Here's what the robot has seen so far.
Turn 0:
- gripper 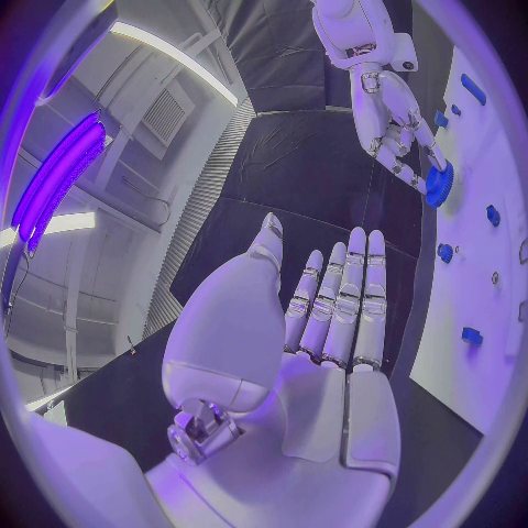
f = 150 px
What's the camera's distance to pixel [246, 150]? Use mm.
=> ~1093 millimetres
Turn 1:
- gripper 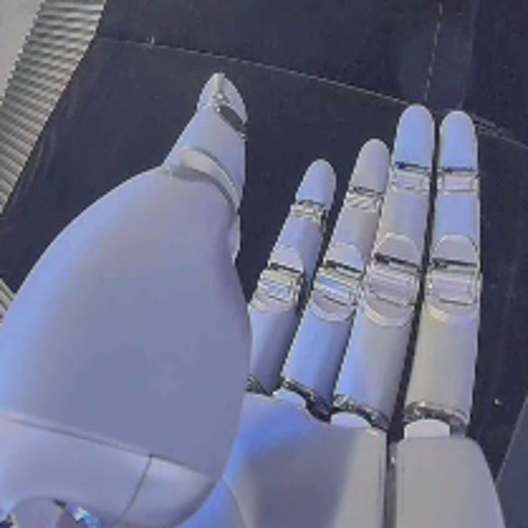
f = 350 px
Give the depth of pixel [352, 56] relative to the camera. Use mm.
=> ~711 millimetres
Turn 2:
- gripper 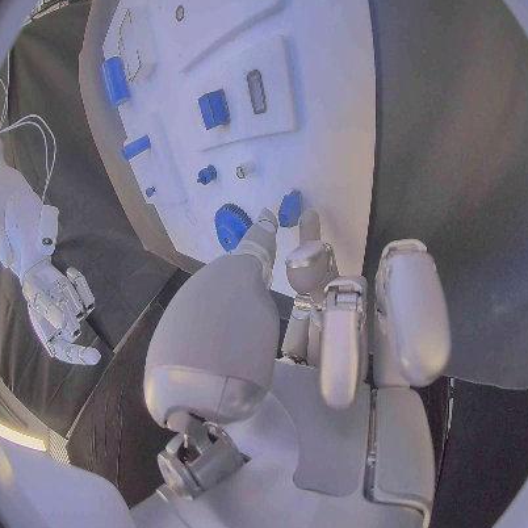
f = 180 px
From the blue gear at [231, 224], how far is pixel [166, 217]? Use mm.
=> ~220 millimetres
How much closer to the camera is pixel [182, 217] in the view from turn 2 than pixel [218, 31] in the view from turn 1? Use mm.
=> 516 millimetres
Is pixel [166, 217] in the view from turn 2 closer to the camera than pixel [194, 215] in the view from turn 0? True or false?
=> true
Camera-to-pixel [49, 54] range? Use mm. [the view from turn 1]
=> ~1052 millimetres
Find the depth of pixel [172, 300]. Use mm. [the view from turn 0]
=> ~1141 millimetres
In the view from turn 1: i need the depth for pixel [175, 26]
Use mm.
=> ~839 millimetres
